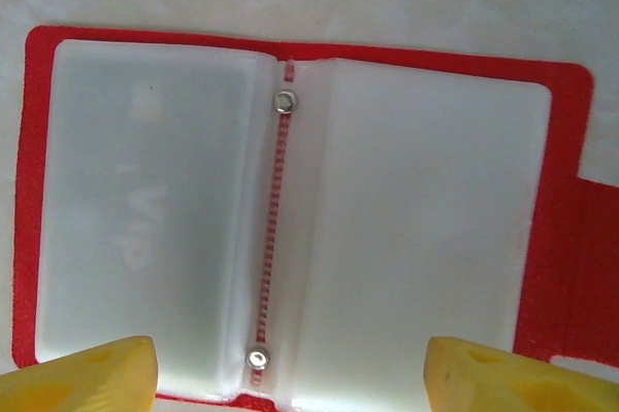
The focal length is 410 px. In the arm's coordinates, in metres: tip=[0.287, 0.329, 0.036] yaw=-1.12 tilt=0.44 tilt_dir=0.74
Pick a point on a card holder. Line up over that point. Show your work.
Card holder: pixel (567, 262)
Spot straight below the gripper: (298, 336)
Offset right in the image ≈ 0.070 m
Offset up in the image ≈ 0.019 m
Image right, in the arm's axes = (cos(yaw), sin(yaw)) = (cos(-1.12), sin(-1.12)) = (0.436, -0.900)
Image up, in the arm's axes = (-sin(yaw), cos(yaw)) = (0.900, 0.436)
Move = offset right × image right + offset up × image up = 0.070 × (0.436, -0.900) + 0.019 × (0.900, 0.436) = (0.048, -0.055) m
New position = tip + move = (0.287, 0.329) + (0.048, -0.055) = (0.335, 0.274) m
Distance to move = √(0.048² + (-0.055)²) = 0.073 m
Already lined up (within 0.02 m)? 0.073 ≥ 0.02, so no
